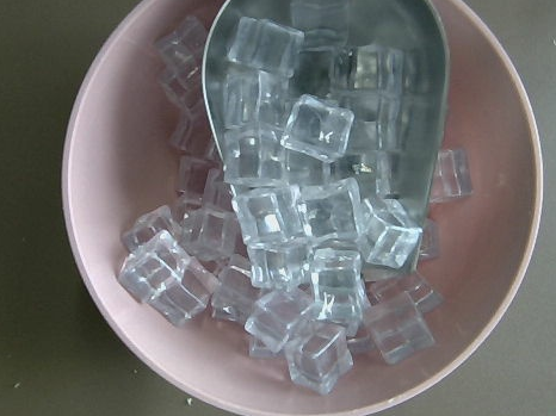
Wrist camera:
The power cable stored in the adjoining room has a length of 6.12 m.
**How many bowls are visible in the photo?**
One

**How much is the distance from the pink ice bowl @ column 100, row 160 to the spot at column 162, row 117?**
0.055m

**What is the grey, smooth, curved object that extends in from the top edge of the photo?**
It appears to be a scoop.

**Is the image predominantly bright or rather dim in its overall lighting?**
Rather dim

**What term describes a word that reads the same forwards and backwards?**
Such a word is called a palindrome.

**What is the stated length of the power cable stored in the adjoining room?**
6.12 m

